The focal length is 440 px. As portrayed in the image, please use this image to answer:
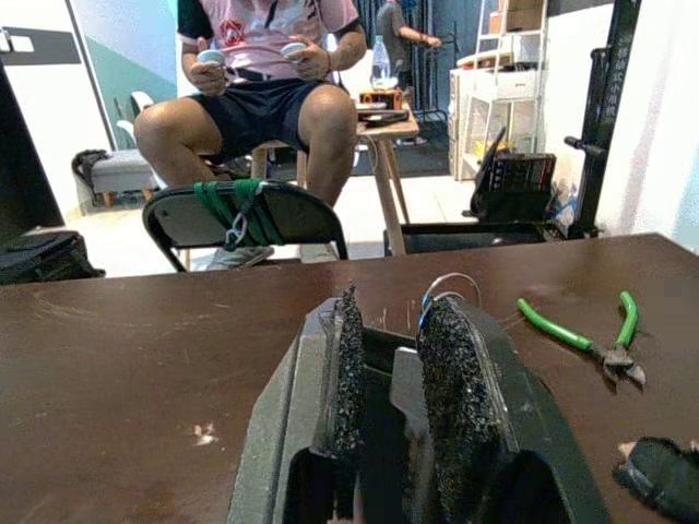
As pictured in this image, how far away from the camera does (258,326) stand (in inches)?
16.26

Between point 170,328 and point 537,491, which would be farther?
point 170,328

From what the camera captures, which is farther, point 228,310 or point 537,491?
point 228,310

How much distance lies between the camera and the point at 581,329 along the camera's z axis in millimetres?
353

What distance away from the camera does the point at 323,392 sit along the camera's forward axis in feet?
0.237

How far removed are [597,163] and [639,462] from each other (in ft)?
3.863

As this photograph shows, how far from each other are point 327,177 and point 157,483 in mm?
798

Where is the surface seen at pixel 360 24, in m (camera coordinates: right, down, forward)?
(0.026, -0.587, 1.118)

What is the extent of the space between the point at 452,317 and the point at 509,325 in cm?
30.5

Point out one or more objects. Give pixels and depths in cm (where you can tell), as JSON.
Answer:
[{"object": "thin silver ring", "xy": [445, 286]}, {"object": "seated person", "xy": [262, 76], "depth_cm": 110.8}]

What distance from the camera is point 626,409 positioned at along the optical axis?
27.5 centimetres

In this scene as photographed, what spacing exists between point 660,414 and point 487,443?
0.898 ft

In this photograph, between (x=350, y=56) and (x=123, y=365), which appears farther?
(x=350, y=56)

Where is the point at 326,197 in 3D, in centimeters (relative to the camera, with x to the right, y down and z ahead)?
(-5.8, -13.1, 102.6)

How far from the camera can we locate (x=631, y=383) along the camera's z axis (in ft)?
0.963

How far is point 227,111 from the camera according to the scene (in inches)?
42.36

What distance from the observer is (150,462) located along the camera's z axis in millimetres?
282

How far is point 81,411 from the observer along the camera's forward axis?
0.334 metres
